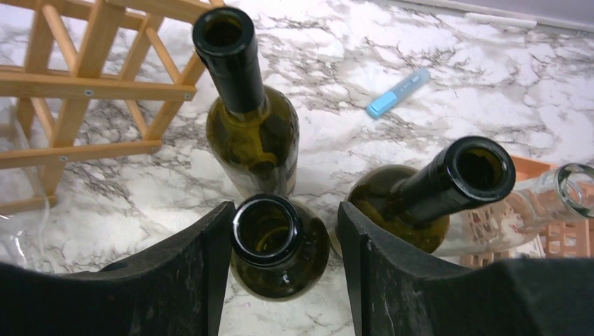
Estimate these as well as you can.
**If a pan meant to centre the wine bottle @ (407, 199) went the wrong way, which edge of the view would the wine bottle @ (407, 199) drift toward, left or right?**
right

**If the camera pans right, will the wooden wine rack @ (33, 83) drift toward the middle of the frame?**
no

